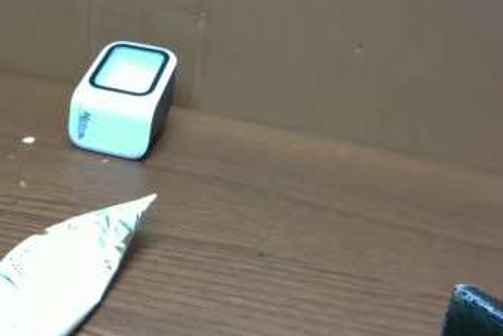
**Question:** Between the white tube and the image centre, which has the smaller pixel x-coordinate, the object or the centre?
**Answer:** The object.

**Question:** Which way should the white tube slide to reach the farther side edge of the photo, right or left?
**Answer:** Right.

